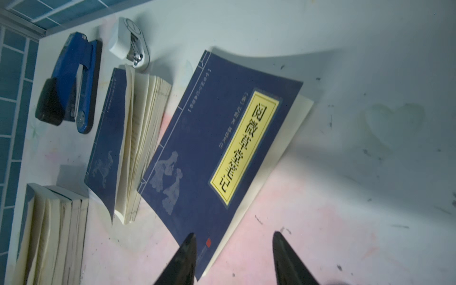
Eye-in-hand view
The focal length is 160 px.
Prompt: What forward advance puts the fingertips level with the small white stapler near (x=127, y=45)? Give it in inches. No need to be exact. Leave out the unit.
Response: 7

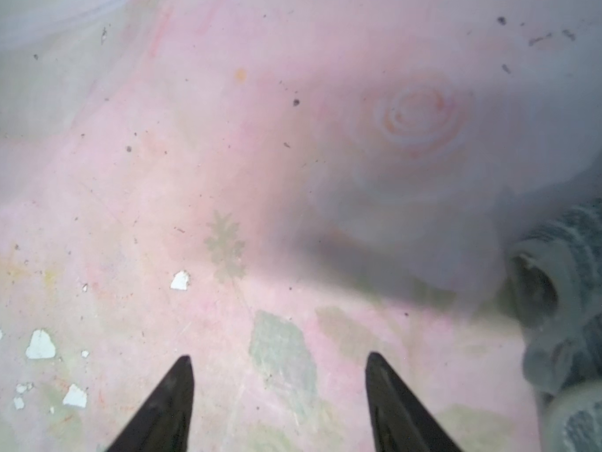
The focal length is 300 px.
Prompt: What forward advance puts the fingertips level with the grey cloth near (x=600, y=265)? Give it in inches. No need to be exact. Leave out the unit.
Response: 1

